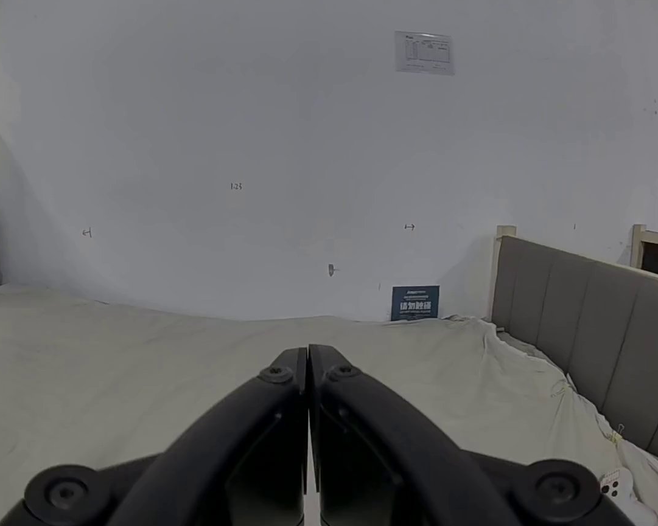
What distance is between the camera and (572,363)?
2.217 ft

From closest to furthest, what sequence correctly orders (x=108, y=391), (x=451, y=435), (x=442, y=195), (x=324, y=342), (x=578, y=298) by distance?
(x=451, y=435)
(x=108, y=391)
(x=578, y=298)
(x=324, y=342)
(x=442, y=195)

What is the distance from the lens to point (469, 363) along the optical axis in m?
0.846

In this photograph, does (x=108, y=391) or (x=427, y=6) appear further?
(x=427, y=6)

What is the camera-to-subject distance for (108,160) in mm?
1117

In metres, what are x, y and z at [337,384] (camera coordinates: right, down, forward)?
(0.002, 0.031, 0.086)

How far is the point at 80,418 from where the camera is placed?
0.529 m

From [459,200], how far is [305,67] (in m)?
0.728

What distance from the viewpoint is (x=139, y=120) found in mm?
1089

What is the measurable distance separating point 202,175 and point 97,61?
2.322 feet

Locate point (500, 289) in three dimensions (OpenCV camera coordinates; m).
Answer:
(0.576, 0.107, 1.090)

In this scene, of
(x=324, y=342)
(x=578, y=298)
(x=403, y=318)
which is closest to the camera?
(x=578, y=298)

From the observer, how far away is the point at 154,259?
3.931 ft

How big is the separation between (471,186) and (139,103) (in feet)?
4.220

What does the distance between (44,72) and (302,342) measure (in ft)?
5.185

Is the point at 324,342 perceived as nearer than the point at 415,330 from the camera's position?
Yes

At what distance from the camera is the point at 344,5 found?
1017mm

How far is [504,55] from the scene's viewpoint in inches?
41.95

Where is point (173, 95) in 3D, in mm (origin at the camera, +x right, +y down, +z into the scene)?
(-572, -597, 1073)

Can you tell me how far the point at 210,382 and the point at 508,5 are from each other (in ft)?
5.499

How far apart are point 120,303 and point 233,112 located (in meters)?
0.875

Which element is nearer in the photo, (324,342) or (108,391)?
(108,391)

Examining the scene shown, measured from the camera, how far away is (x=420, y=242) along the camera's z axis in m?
1.208
